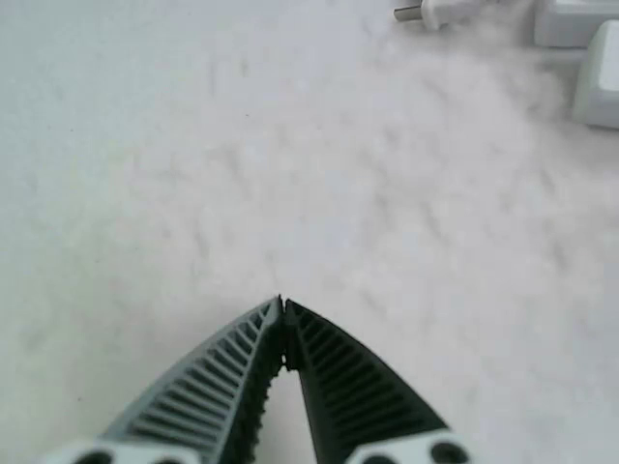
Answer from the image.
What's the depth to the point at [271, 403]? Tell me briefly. The point at [271, 403] is at a depth of 148 millimetres.
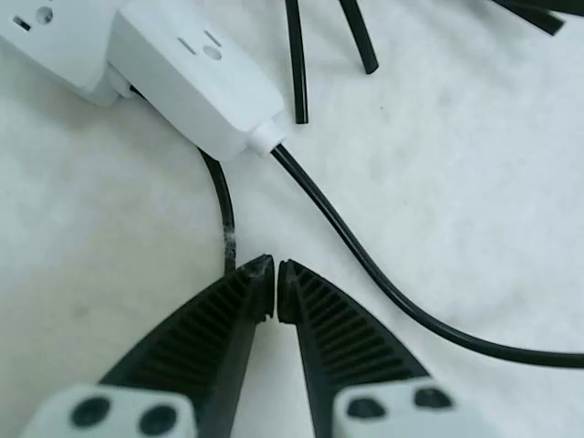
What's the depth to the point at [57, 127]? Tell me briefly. The point at [57, 127] is at a depth of 149 millimetres.
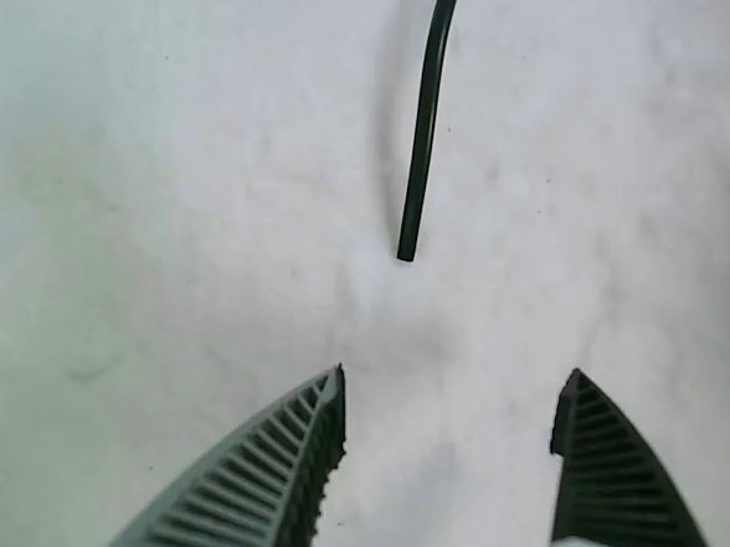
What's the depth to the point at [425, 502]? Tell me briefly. The point at [425, 502] is at a depth of 154 millimetres.
